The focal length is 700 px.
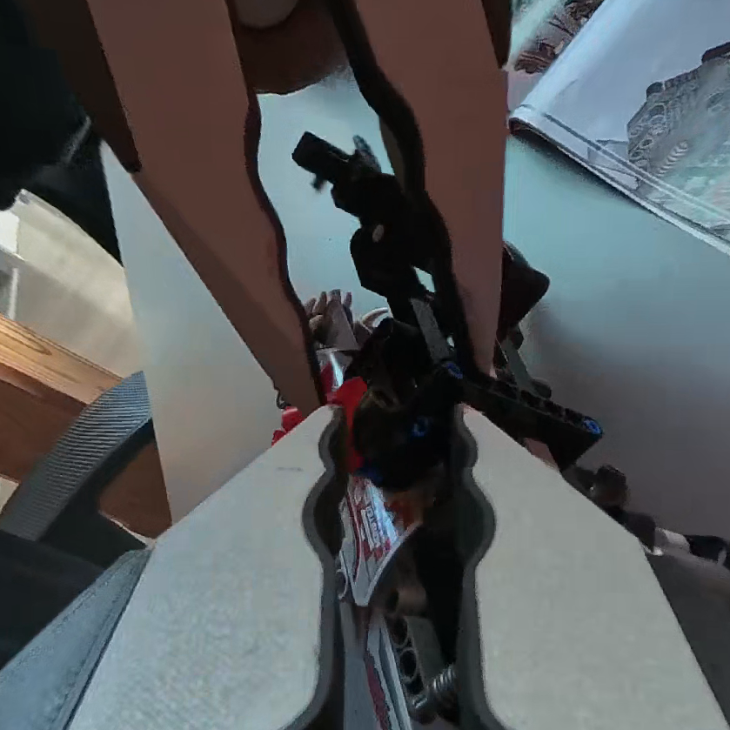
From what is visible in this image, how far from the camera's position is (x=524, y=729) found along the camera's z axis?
6.5 centimetres

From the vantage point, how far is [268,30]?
186 millimetres

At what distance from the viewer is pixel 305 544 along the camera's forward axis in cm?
9.4

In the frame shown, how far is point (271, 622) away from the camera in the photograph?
0.262 ft

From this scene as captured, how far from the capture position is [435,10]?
0.149 meters

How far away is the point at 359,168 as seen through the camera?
0.198m

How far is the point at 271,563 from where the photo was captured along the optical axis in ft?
0.296

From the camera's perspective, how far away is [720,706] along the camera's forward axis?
0.067 metres
